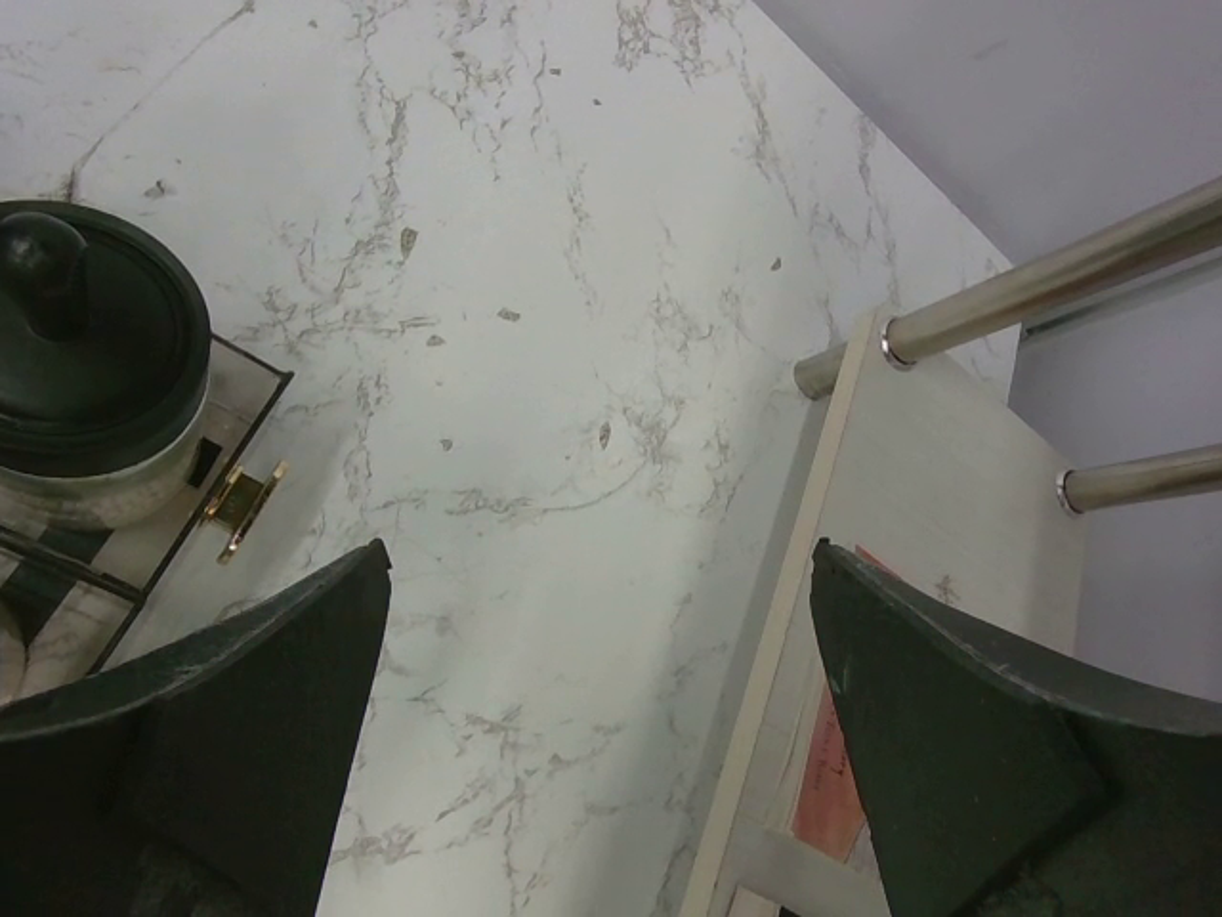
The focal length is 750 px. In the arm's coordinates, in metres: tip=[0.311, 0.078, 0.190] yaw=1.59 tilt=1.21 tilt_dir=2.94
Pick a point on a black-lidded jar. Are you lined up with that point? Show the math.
Black-lidded jar: at (104, 314)
Going straight down, the gripper lands at: (383, 624)
Gap right in the image ≈ -0.096 m
Gap up in the image ≈ 0.060 m
Image right, in the arm's axes = (cos(yaw), sin(yaw)) = (cos(1.59), sin(1.59)) = (-0.019, 1.000)
Image up, in the arm's axes = (-sin(yaw), cos(yaw)) = (-1.000, -0.019)
Move = gap right × image right + gap up × image up = -0.096 × (-0.019, 1.000) + 0.060 × (-1.000, -0.019) = (-0.058, -0.097) m
New position = tip + move = (0.311, 0.078) + (-0.058, -0.097) = (0.253, -0.019) m
Distance to move = √((-0.058)² + (-0.097)²) = 0.113 m
Lined up (within 0.02 m)? 0.113 ≥ 0.02, so no
